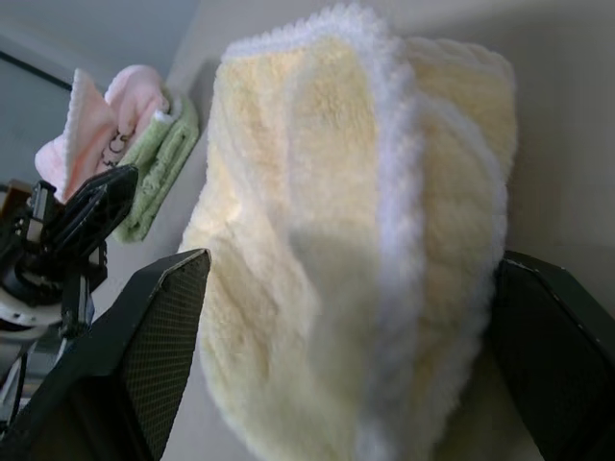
1. Find how much deeper the spot at pixel (x=233, y=269) is than the spot at pixel (x=283, y=225) in this image. Give it in millimeters.
My estimate is 28mm.
2. The spot at pixel (x=553, y=322) — depth? Give it in millimeters.
68mm.
3. From where the camera is, is the spot at pixel (x=466, y=129) the more distant one compared to the spot at pixel (x=293, y=302)? (yes/no)
no
4. What is the depth value of the spot at pixel (x=329, y=424)? Give it in millimeters.
About 84mm from the camera.
5. the spot at pixel (x=430, y=249) further than 200mm from cam
(yes/no)
no
6. What is the Euclidean distance between the spot at pixel (x=293, y=302) and the spot at pixel (x=233, y=269)? Give it in millimeters.
approx 39mm
